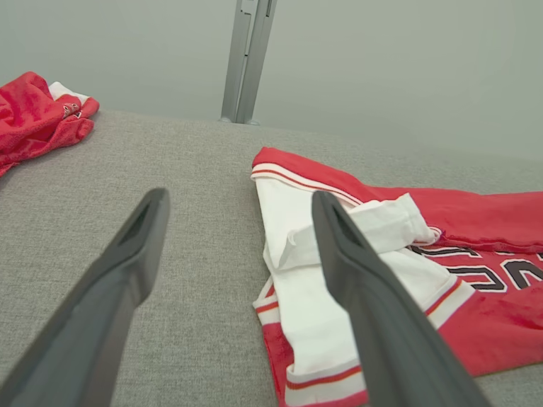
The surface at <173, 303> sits 0.219 metres from the camera.
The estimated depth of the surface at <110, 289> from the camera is 0.068 metres.
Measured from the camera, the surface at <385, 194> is 0.358 metres away.
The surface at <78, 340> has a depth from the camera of 0.059 metres.
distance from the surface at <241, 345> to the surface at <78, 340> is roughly 0.164 metres
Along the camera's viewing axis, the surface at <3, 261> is 0.209 metres out.
